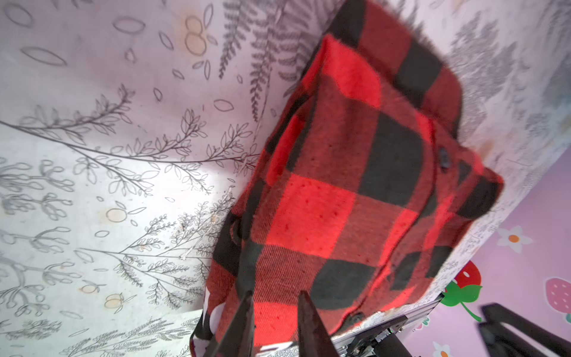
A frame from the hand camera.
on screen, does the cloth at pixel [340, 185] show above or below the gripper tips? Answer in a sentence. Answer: In the photo, the cloth at pixel [340, 185] is above the gripper tips.
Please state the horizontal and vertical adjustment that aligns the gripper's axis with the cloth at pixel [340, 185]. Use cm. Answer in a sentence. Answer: Move the gripper 3.2cm to the right and 4.3cm up.
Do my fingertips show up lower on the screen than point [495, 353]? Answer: No.
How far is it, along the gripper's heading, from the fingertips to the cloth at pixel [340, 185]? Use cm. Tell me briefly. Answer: 2.7cm along the approach axis.
